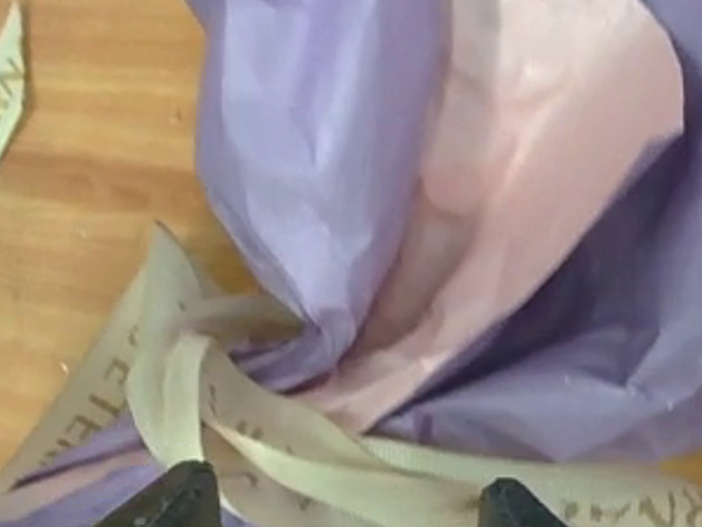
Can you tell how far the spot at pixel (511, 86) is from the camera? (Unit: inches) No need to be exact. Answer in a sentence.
From where the picture was taken, the spot at pixel (511, 86) is about 8 in away.
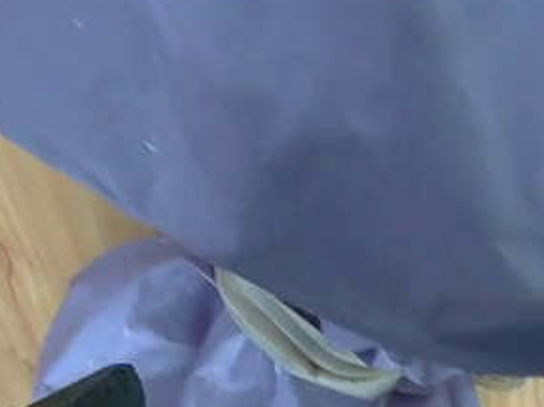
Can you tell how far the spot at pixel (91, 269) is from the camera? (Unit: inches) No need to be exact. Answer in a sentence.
From where the picture was taken, the spot at pixel (91, 269) is about 7 in away.
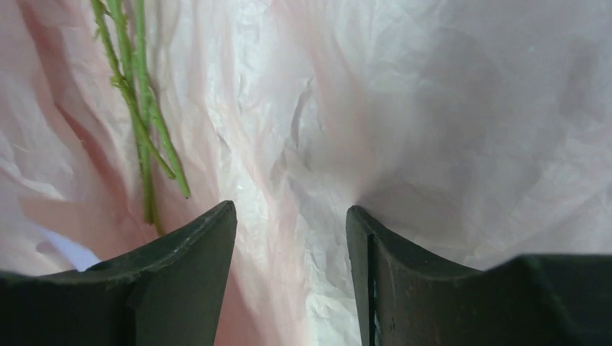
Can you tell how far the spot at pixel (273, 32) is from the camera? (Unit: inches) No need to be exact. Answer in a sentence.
From where the picture was taken, the spot at pixel (273, 32) is about 6 in away.
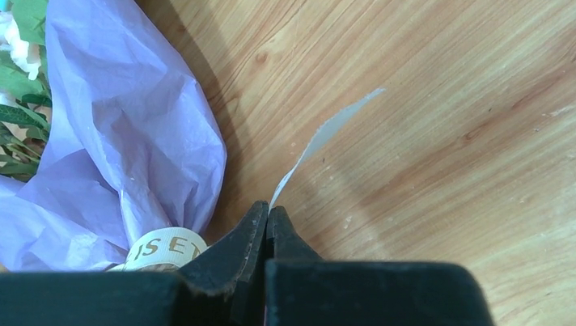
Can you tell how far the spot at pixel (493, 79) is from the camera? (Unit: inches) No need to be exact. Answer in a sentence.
From where the picture was taken, the spot at pixel (493, 79) is about 6 in away.
